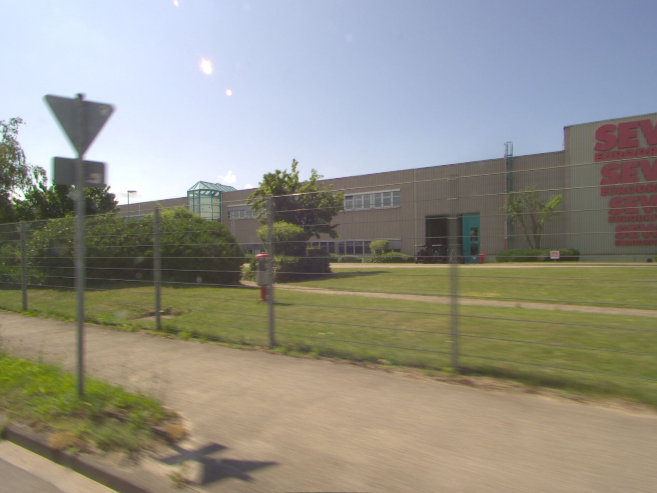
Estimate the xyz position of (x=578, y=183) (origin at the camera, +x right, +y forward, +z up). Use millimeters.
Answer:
(23092, 37668, 5588)

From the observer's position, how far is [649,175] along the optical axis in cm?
3494

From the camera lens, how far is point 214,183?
63184mm

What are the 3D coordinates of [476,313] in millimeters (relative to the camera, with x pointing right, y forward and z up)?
(2573, 7028, -1118)

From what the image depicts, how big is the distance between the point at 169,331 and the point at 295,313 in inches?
93.7

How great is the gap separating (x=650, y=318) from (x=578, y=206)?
35.9 metres

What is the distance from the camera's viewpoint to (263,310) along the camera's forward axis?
861 centimetres

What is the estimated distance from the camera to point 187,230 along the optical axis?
1299 cm

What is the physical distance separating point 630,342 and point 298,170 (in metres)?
17.7

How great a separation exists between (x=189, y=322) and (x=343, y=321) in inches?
121

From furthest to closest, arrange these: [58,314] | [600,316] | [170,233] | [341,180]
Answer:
[341,180], [170,233], [58,314], [600,316]

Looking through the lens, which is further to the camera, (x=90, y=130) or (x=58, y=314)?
(x=58, y=314)

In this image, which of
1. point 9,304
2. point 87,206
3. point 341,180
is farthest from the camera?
point 341,180

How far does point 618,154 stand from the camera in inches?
1420

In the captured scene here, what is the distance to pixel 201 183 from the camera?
60.5m

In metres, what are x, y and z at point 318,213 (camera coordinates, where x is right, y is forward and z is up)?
(-0.53, 21.51, 1.67)

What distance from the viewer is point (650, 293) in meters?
10.4

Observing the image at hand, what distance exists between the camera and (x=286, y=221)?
2110cm

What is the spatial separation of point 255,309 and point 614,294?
9157 mm

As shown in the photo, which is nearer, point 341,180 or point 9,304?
point 9,304

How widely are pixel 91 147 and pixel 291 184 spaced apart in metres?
15.7

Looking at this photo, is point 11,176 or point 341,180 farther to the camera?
point 341,180

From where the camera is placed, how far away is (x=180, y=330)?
261 inches
